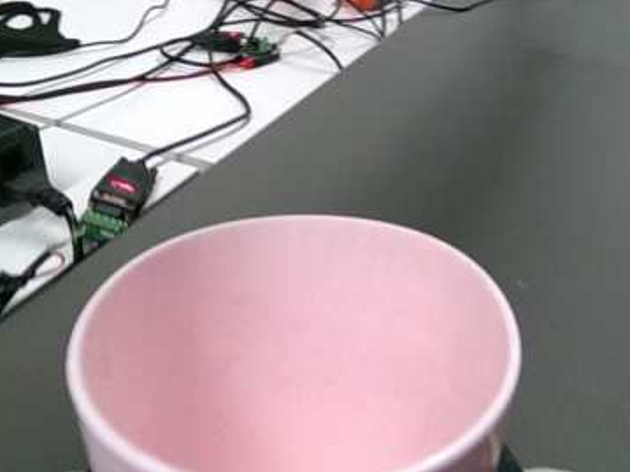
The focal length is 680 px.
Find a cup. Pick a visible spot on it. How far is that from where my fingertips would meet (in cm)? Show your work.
Where the fingertips would meet: pixel (315, 457), depth ~ 16.4 cm
Cup: pixel (295, 386), depth ~ 14.6 cm
Forward = object depth - fingertip depth = 14.6 - 16.4 = -1.8 cm
Right of the fingertips ~ -0.3 cm
Down from the fingertips ~ -2.2 cm
Straight-line distance = sqrt(forward**2 + right**2 + down**2) = sqrt((-1.8)**2 + (-0.3)**2 + (-2.2)**2) = 2.9 cm
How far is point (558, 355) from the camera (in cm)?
37.3
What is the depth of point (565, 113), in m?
0.66
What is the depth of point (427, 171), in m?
0.55
